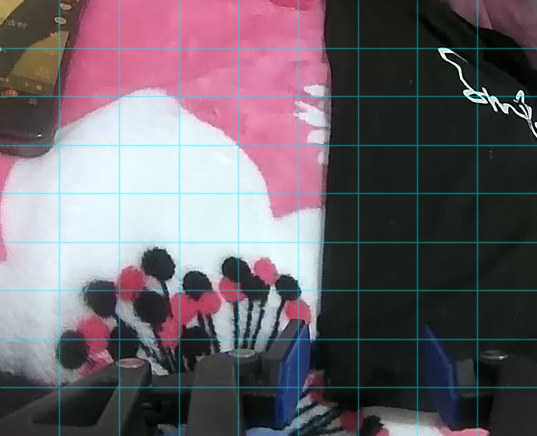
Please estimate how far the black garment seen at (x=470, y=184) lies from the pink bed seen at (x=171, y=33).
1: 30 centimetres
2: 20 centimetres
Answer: 2
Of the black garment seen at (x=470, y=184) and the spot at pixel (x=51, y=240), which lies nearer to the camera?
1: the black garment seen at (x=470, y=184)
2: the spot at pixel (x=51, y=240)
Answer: 2
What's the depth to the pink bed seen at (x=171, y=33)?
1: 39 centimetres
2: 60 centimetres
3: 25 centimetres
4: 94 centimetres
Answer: 3
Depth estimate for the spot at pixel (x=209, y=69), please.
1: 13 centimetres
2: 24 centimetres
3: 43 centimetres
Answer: 2
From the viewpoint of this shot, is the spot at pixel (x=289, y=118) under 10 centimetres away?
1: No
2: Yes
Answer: 1
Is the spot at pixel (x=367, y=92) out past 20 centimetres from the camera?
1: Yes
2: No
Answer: 1
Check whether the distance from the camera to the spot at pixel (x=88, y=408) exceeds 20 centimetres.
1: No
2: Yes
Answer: 1
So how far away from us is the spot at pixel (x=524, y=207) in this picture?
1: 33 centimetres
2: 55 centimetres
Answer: 1
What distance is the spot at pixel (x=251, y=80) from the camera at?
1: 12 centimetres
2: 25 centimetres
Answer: 2
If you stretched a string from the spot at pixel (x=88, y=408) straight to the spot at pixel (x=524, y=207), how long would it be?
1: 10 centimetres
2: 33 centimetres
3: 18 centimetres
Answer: 2
